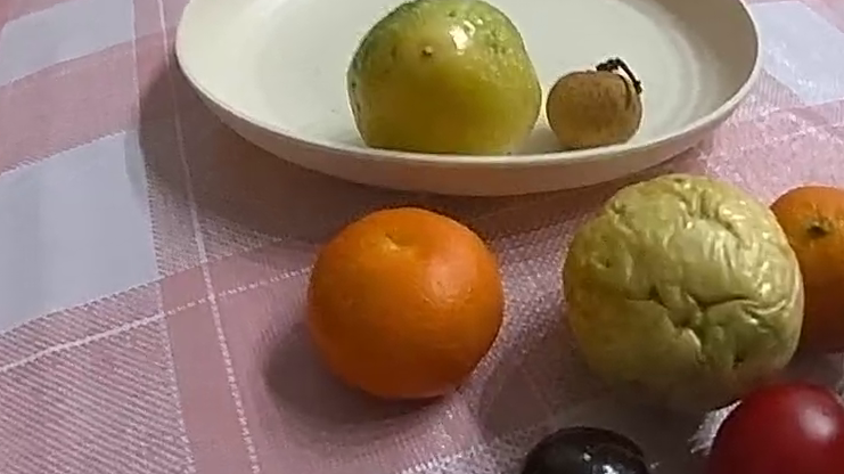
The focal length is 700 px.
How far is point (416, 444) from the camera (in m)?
0.156
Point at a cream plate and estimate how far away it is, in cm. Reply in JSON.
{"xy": [269, 37], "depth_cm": 26.0}
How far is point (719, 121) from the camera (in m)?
0.189
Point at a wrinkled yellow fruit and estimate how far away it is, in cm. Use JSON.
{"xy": [680, 284], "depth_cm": 12.7}
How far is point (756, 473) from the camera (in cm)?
12.8
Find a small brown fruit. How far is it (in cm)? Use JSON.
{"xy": [591, 108], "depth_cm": 19.9}
